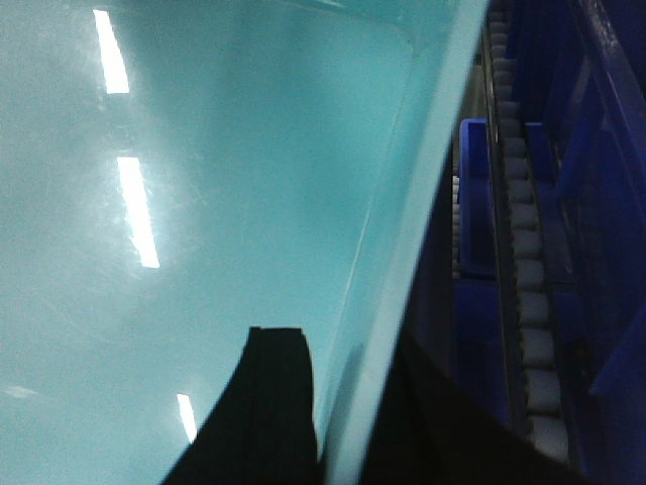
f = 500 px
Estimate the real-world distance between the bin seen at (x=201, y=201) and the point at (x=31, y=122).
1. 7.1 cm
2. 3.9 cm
1.
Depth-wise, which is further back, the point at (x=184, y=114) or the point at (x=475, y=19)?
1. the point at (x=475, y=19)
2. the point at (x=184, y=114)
2.
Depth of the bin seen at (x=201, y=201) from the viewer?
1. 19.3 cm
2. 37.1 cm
1.
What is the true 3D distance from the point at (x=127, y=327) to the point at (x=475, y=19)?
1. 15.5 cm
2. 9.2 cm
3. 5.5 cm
1.
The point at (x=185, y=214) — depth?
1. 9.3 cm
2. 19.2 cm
2.
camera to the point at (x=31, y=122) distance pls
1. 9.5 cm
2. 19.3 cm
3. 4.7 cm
2.
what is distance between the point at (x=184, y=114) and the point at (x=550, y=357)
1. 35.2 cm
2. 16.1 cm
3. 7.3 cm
1.
